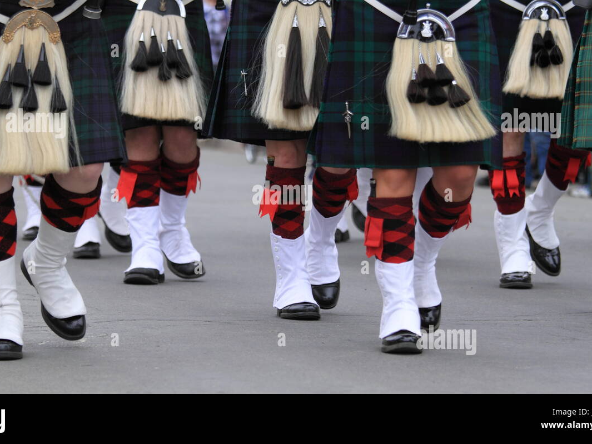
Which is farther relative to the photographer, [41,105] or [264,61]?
[264,61]

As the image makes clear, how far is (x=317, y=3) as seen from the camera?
9.09m

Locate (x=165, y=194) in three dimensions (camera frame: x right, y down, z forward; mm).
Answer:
(-688, -146, 11707)

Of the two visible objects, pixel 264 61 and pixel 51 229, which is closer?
pixel 51 229

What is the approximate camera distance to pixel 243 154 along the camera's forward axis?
33.9m

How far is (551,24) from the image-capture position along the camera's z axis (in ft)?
35.4

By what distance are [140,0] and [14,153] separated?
3.60 metres

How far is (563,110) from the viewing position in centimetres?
995

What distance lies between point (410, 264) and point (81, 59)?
1355 mm

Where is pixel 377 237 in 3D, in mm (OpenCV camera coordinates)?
(284, 54, 7728)

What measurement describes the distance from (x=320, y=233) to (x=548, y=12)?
1766mm

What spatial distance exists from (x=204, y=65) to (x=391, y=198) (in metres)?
3.46

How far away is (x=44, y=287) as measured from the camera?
26.1 feet

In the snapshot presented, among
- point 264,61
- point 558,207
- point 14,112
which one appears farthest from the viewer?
point 558,207

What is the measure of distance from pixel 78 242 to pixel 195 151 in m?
1.83

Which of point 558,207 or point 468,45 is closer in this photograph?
point 468,45

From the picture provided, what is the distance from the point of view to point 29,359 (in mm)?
7627

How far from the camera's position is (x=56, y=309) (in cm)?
794

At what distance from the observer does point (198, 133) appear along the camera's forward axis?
1124 cm

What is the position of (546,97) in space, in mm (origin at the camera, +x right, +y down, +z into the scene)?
(1233, -614, 10961)

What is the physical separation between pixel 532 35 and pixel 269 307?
6.29ft

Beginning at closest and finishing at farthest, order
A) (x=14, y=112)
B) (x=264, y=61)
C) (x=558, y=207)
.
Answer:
(x=14, y=112) < (x=264, y=61) < (x=558, y=207)
